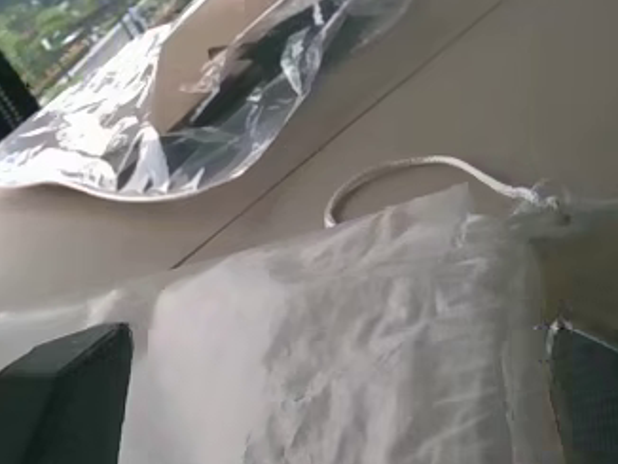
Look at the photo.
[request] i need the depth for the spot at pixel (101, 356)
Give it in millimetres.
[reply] 88 millimetres
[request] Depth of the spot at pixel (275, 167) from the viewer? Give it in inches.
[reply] 11.5 inches
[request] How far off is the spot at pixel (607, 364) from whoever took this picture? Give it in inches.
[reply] 3.4 inches
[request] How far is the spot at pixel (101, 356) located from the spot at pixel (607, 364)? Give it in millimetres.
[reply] 59 millimetres
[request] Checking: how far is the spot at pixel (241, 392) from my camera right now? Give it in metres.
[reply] 0.170 metres
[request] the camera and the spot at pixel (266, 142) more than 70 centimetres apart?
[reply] no
